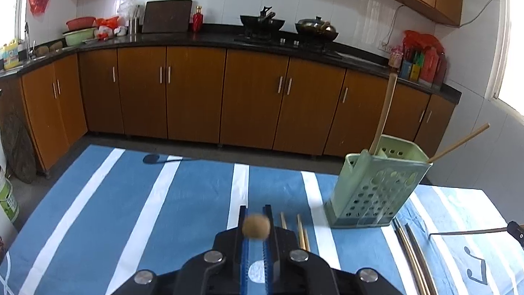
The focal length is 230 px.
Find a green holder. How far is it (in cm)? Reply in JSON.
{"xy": [377, 189], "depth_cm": 29.4}
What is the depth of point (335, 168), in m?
1.674
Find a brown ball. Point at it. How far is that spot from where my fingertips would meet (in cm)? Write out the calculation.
Where the fingertips would meet: at (255, 216), depth ≈ 13.1 cm
Brown ball: at (256, 227), depth ≈ 9.2 cm
Forward = object depth - fingertip depth = 9.2 - 13.1 = -3.9 cm
Right of the fingertips ≈ 0.1 cm
Down from the fingertips ≈ -0.5 cm
Total distance = sqrt(forward^2 + right^2 + down^2) = sqrt((-3.9)^2 + 0.1^2 + (-0.5)^2) = 3.9 cm
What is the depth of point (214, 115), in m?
1.495
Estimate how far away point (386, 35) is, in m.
1.630
